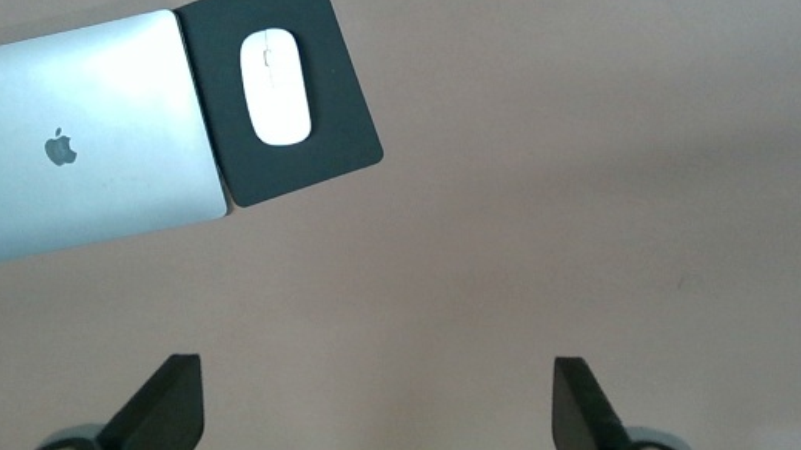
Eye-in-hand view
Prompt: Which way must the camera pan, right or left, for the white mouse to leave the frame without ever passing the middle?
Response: Right.

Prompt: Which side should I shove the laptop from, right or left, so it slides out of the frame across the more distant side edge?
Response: Left.

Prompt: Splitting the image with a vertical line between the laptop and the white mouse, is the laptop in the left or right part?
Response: Left.

